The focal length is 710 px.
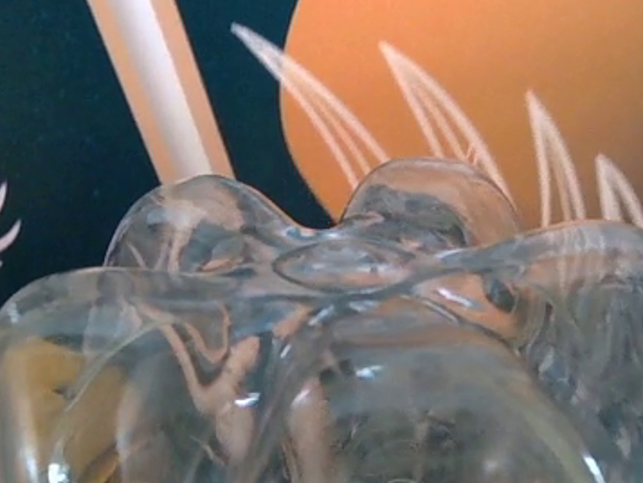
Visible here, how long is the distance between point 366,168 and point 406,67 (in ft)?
0.188

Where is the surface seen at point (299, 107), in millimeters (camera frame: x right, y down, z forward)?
(-11, -66, 358)

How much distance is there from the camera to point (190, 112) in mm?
367

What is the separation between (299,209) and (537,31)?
15.0cm

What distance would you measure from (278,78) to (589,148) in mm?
157

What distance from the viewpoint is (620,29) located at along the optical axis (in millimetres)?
317

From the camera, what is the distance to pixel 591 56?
32.5 centimetres

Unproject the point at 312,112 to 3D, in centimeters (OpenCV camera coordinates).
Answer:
(-0.4, -6.4, 35.8)

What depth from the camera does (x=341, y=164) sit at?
372 mm

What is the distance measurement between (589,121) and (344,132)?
0.119m

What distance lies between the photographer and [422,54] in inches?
13.20

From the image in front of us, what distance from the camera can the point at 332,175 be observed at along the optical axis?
0.376m

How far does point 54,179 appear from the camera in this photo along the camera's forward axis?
1.311 feet

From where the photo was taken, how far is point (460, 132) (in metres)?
0.353

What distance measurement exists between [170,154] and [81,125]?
0.158 feet

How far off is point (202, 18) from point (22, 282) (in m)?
0.212

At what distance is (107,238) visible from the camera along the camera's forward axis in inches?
16.48

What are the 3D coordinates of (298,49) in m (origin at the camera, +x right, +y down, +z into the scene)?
(-0.011, -0.091, 0.342)
